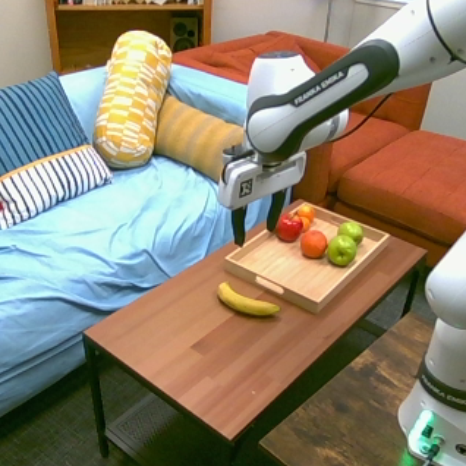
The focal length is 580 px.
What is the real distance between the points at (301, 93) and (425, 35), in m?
0.17
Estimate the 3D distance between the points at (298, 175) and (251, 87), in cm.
22.2
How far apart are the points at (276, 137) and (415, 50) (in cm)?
21.5
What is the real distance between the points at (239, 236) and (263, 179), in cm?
12.0
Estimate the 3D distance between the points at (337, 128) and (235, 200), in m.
0.21
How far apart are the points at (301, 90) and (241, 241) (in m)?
0.36
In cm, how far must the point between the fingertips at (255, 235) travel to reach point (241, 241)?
5.1
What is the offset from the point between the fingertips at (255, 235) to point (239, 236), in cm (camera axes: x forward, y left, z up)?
-4.2, 3.4, -0.5
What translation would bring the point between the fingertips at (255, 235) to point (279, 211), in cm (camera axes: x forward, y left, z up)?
-0.4, -4.5, 4.6
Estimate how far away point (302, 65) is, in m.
0.92
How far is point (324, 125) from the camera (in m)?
0.88
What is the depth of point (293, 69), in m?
0.91
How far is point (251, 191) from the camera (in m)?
1.03
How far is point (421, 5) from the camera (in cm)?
70.3
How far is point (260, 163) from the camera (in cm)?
101.3
